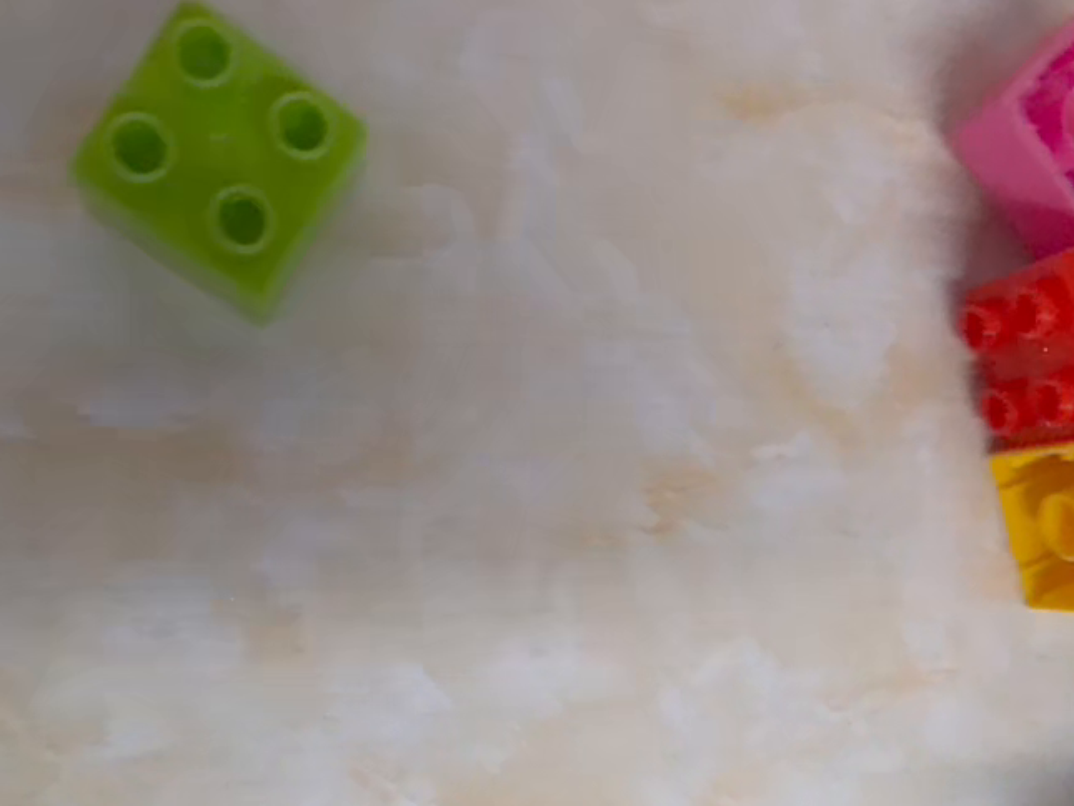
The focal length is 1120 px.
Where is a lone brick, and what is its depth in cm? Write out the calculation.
Position in the image: (223, 157)
Endpoints: (157, 255), (285, 67)
Apparent size = sqrt((285 - 157)^2 + (255 - 67)^2) = 227 px
True size ≈ 3.3 cm
Distance = focal length * true size / apparent size = 1120 * 3.3 / 227 = 16.3 cm
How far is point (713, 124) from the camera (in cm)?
21.1
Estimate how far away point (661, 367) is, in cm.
20.8
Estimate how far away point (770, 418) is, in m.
0.215
